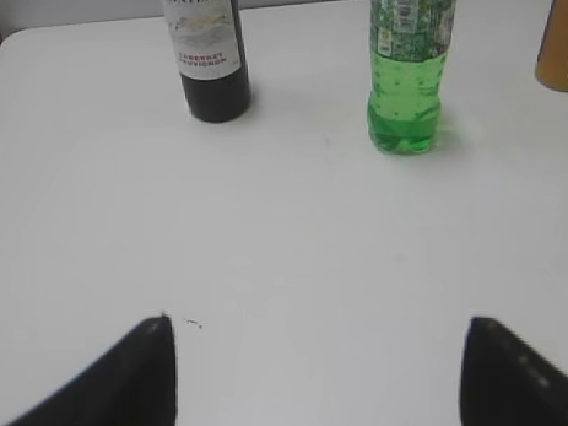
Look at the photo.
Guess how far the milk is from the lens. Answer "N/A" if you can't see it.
N/A
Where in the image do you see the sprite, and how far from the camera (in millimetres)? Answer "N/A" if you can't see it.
(411, 30), 391 mm
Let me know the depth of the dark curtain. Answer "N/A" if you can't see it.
N/A
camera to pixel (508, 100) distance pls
525 mm
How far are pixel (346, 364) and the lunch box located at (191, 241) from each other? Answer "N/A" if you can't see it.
N/A
